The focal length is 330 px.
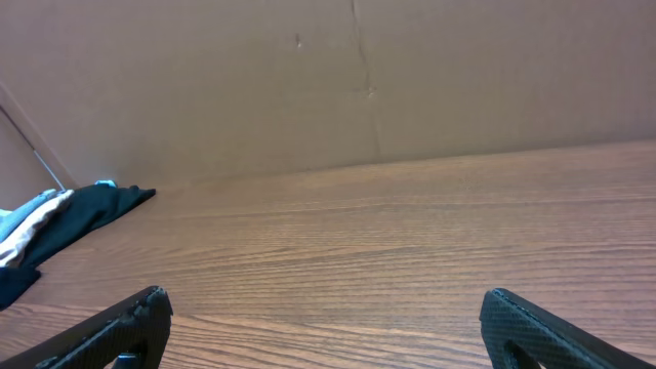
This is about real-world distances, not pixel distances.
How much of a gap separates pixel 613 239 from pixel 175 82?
2.329ft

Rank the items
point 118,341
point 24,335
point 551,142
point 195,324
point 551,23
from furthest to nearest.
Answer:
point 551,142
point 551,23
point 24,335
point 195,324
point 118,341

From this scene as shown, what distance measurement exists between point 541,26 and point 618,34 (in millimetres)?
101

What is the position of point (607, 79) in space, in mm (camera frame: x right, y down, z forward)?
(422, -155, 493)

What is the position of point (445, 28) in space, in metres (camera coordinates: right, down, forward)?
(0.183, -0.236, 0.504)

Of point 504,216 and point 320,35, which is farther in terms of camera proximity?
point 320,35

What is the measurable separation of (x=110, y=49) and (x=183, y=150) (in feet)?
0.764

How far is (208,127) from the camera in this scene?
68.2 centimetres

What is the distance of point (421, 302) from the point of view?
1.056 ft

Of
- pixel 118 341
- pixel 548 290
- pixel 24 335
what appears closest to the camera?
pixel 118 341

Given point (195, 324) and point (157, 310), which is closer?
point (157, 310)

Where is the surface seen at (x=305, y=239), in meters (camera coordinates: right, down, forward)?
(-0.026, 0.077, 0.460)

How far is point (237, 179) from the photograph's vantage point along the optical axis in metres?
0.717

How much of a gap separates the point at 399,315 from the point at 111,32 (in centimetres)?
69.5

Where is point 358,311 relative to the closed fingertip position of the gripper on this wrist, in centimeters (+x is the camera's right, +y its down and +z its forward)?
(3.3, 9.2, 23.5)

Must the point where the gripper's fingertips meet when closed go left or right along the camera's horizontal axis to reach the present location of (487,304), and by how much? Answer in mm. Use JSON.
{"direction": "right", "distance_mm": 45}

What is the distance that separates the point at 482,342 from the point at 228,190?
537 mm

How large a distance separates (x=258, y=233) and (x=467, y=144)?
1.281 feet

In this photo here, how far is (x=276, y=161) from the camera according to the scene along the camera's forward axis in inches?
27.14

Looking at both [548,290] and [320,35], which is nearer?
[548,290]

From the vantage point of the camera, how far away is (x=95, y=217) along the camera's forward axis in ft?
2.109

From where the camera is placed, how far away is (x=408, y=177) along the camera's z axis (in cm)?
55.9

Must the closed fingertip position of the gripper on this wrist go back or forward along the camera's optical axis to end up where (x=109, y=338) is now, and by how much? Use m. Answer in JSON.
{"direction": "back", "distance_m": 0.026}

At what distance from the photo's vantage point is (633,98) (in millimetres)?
498

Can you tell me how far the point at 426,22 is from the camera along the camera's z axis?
504 millimetres

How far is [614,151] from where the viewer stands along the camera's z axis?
49.5 cm

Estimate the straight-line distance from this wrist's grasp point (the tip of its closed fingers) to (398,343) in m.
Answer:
0.228
